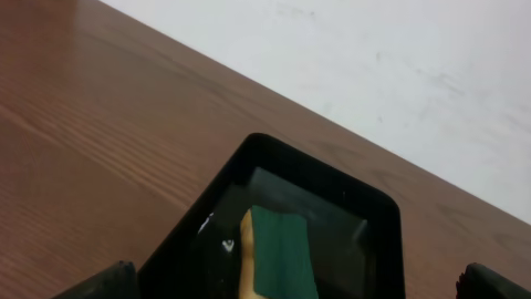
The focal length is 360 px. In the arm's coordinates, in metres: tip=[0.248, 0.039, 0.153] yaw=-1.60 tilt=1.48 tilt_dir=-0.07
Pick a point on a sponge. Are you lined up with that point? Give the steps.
Sponge: pixel (278, 263)
Where the gripper would land if lowered vertically: below the image
Offset right in the image ≈ 0.039 m
Offset up in the image ≈ 0.123 m
Image right, in the arm's axes = (cos(yaw), sin(yaw)) = (cos(-1.60), sin(-1.60)) = (-0.029, -1.000)
Image up, in the arm's axes = (-sin(yaw), cos(yaw)) = (1.000, -0.029)
Move = offset right · image right + offset up · image up = 0.039 · (-0.029, -1.000) + 0.123 · (1.000, -0.029) = (0.122, -0.043) m
New position = tip + move = (0.248, 0.039) + (0.122, -0.043) = (0.370, -0.004) m
Distance to move = √(0.122² + (-0.043)²) = 0.129 m
Lined up (within 0.02 m)? 0.129 ≥ 0.02, so no
